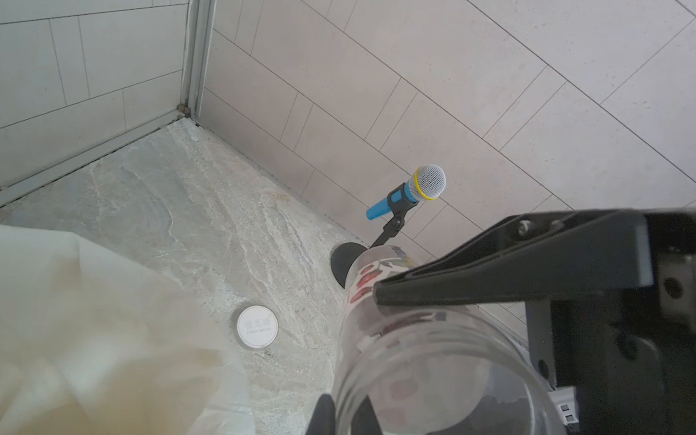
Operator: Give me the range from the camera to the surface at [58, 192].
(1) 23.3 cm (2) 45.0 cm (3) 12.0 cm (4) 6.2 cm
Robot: 2
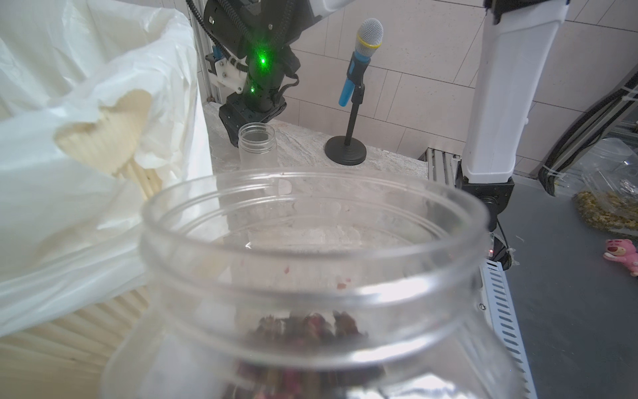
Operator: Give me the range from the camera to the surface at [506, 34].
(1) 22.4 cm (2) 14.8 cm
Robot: 1
